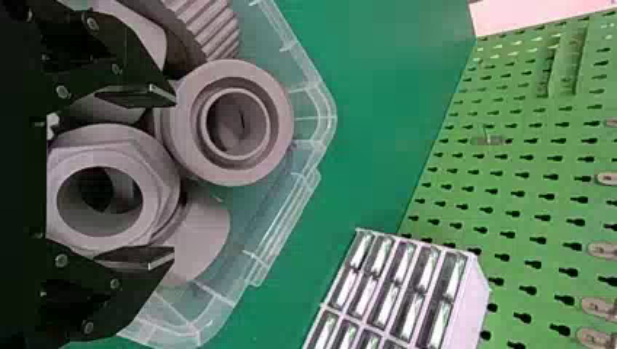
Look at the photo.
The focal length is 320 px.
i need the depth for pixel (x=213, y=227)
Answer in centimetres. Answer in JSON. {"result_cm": 29}
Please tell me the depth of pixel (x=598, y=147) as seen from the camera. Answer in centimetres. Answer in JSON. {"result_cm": 62}
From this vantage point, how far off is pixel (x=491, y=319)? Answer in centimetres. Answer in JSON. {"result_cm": 54}
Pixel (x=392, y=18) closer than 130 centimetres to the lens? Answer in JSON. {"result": true}
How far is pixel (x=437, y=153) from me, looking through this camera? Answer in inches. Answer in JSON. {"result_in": 33}
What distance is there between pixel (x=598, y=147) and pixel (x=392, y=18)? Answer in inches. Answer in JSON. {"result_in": 19}
